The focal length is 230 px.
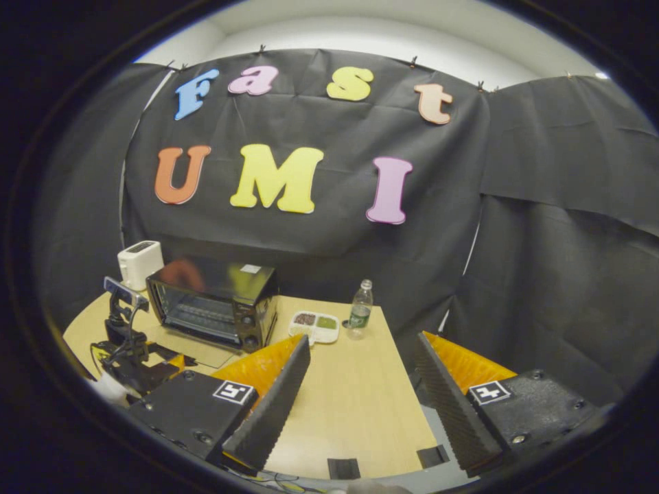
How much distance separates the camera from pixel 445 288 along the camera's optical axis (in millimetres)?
917

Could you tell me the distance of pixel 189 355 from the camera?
43.9cm

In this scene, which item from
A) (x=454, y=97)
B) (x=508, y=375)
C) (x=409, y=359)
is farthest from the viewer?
(x=409, y=359)

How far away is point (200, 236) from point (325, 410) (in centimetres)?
85.8

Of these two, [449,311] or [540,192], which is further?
[449,311]

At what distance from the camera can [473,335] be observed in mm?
730

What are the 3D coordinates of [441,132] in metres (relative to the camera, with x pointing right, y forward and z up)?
(0.460, 0.736, 0.573)

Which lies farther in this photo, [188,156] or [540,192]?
[188,156]

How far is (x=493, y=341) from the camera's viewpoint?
1.977 ft

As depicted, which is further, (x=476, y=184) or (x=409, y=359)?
(x=409, y=359)

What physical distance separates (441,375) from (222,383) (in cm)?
10.5

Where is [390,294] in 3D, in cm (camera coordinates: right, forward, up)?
(26.7, 92.2, -23.9)

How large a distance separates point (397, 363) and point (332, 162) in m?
0.82

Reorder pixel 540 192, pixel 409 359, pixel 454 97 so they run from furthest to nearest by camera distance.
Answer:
pixel 409 359, pixel 454 97, pixel 540 192

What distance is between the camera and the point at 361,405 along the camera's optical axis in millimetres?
376

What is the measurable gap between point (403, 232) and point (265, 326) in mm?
648

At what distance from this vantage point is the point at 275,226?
2.786 ft

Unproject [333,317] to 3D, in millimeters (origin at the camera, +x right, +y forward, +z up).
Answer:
(11, 737, -279)

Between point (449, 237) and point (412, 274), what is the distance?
250mm

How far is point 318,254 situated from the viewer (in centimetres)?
87.6

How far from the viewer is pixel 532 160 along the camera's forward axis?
0.48 meters

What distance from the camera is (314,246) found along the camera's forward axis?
0.87 metres

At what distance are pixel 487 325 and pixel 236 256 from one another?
3.571 feet
